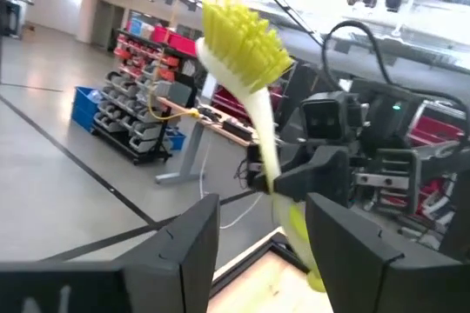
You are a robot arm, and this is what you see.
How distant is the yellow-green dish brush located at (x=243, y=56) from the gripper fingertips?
~12.1 centimetres

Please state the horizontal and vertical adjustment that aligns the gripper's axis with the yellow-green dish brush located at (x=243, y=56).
left: 0.8 centimetres / up: 5.6 centimetres

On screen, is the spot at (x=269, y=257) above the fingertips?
no

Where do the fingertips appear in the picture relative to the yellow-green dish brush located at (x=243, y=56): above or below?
below

